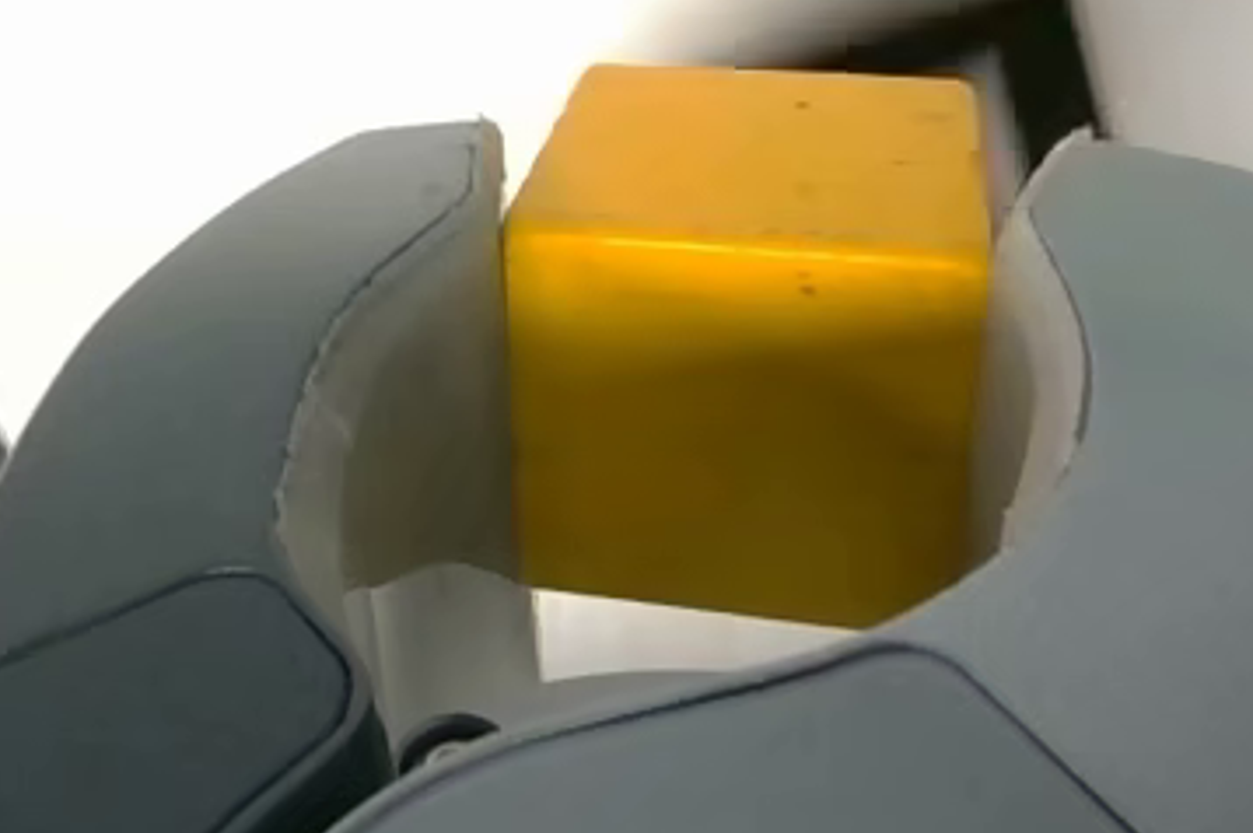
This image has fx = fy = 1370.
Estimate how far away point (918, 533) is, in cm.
11.2
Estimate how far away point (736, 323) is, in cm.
10.6
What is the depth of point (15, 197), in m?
0.311
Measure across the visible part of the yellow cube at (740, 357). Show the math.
Actual size ≈ 4.9 cm
Edge pixels: (726, 611), (756, 70)
Size in the image = sqrt((756 - 726)^2 + (611 - 70)^2) = 542 px
